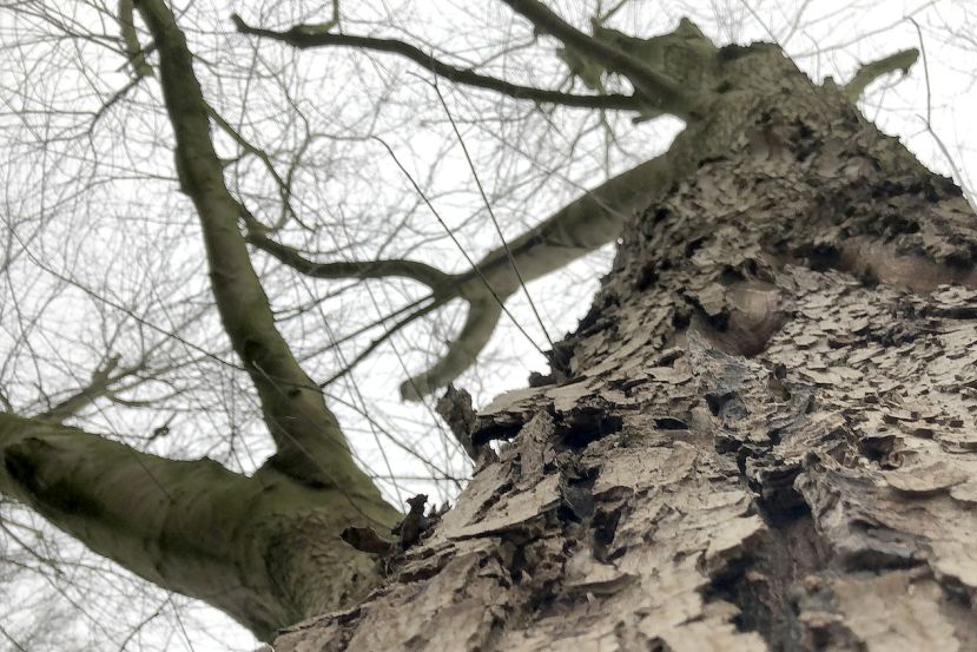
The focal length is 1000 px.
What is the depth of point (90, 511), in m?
2.604
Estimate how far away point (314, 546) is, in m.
2.399
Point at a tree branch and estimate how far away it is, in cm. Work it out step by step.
Pixel: (443, 67)
Opposite edges: (235, 21), (638, 110)
Size in the image = √((638 - 235)² + (110 - 21)²) = 413 px
Real size ≈ 150.0 cm
Depth = focal length × real size / size in the image = 1000 × 150.0 / 413 = 363.2 cm
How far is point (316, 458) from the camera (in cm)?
270.1
